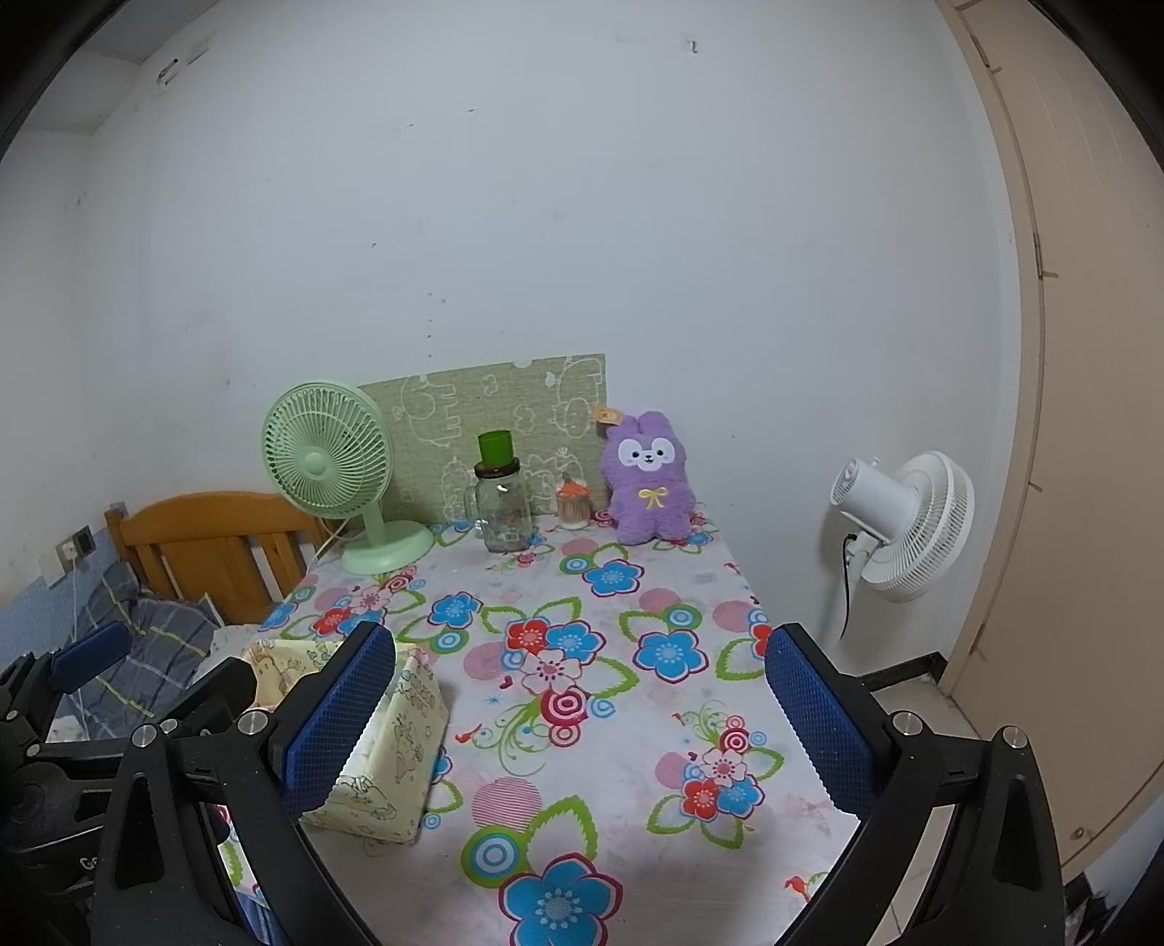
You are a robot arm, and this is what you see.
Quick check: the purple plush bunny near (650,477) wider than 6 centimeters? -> yep
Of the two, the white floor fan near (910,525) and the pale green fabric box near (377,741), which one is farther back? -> The white floor fan is further away.
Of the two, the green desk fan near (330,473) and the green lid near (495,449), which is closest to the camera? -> The green desk fan is in front.
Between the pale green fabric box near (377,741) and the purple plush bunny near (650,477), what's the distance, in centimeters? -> 54.0 centimeters or so.
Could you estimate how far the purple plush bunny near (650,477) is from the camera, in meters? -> Around 0.690 meters.
